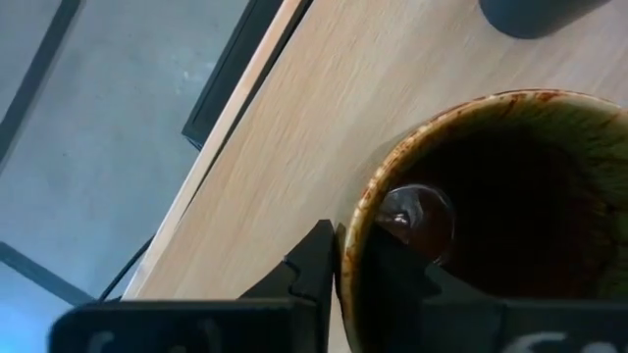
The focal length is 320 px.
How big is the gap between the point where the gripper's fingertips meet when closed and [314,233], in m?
0.02

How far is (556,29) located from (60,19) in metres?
1.49

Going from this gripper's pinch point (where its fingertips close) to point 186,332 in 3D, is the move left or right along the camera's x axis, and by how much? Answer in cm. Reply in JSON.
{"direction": "left", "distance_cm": 2.5}

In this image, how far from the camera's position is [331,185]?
0.22m

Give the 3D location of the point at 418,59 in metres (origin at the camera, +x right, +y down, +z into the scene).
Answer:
(0.070, -0.083, 0.218)

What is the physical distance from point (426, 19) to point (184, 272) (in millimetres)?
245

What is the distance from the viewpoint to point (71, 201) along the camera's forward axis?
44.22 inches

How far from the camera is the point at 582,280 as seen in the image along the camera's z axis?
113mm

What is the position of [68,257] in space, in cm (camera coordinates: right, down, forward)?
(-90.1, 28.3, 113.8)

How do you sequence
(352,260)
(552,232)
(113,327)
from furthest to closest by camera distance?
(552,232) → (352,260) → (113,327)

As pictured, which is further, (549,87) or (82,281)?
(82,281)

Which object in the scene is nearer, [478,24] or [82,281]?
[478,24]

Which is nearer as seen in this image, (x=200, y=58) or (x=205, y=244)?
(x=205, y=244)

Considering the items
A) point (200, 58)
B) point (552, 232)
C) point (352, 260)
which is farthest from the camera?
point (200, 58)

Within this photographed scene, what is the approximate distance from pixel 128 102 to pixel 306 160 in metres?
1.12

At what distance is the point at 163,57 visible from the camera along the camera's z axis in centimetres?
109.6

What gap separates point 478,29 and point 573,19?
53 millimetres

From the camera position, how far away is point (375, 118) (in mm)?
219

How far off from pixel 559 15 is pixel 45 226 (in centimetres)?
149.6

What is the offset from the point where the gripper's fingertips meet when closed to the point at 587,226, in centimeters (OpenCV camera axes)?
(8.8, -0.2, 0.5)

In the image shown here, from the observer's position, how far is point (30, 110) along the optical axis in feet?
3.69

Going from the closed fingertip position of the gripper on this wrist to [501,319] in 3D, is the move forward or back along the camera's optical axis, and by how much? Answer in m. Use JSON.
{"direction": "back", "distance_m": 0.074}

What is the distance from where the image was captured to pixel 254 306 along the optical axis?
0.114 feet

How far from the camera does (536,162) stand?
0.12 metres

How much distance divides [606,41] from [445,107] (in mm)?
113

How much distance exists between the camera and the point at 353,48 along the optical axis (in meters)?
0.22

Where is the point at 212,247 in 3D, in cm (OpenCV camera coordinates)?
(-7.4, 4.8, 22.4)
